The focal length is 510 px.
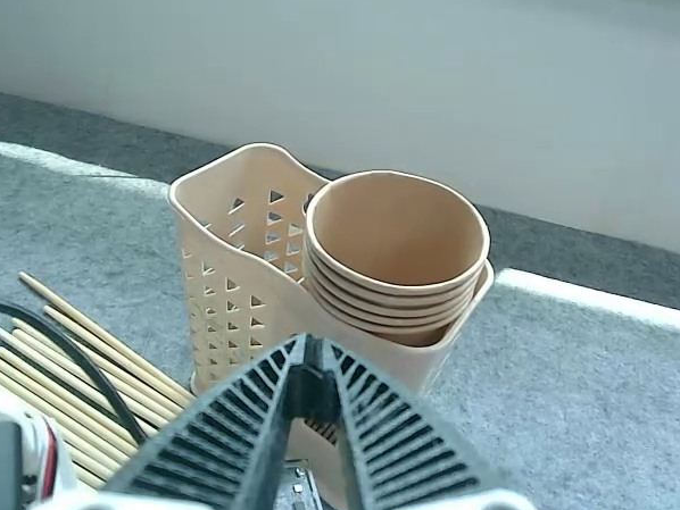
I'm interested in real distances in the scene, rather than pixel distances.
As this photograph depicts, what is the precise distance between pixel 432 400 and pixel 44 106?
0.515m

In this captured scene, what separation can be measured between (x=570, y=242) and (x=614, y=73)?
168mm

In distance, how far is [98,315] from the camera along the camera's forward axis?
1.224 ft

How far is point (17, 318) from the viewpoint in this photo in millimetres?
358

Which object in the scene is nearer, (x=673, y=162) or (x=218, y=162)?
(x=218, y=162)

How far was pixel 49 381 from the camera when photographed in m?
0.328

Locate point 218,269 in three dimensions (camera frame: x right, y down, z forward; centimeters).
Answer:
(-5.6, 0.7, 24.0)

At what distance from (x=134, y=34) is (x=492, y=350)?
45.3 centimetres

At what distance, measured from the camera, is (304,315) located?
214 mm

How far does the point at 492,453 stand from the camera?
1.106 feet

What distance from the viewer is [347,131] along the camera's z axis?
533 millimetres

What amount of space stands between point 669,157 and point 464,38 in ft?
0.742

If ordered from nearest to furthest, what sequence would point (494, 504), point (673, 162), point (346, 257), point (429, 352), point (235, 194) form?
1. point (494, 504)
2. point (429, 352)
3. point (346, 257)
4. point (235, 194)
5. point (673, 162)

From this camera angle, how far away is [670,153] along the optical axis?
478 mm

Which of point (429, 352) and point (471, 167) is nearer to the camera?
point (429, 352)

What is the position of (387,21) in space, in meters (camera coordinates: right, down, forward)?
(0.042, -0.208, 0.455)

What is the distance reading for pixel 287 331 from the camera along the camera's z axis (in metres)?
0.231

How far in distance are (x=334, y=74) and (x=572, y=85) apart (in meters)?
0.219

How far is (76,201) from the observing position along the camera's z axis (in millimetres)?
460

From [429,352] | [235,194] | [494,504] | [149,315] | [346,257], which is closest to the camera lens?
[494,504]

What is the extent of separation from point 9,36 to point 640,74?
621 mm

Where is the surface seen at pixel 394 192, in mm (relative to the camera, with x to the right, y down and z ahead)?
(25, -29, 233)

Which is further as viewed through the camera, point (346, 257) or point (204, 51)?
point (204, 51)
